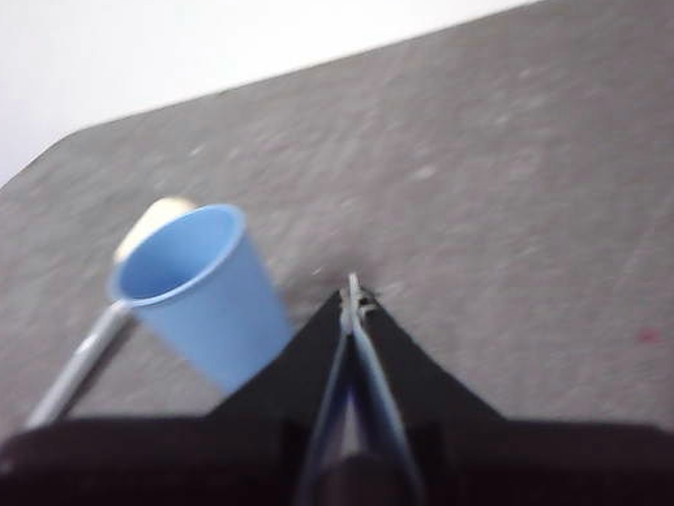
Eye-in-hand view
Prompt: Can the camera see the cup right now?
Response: yes

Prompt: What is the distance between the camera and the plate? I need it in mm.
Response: no plate in this image

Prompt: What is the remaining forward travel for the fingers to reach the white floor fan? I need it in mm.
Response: not in the image

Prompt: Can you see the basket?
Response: no

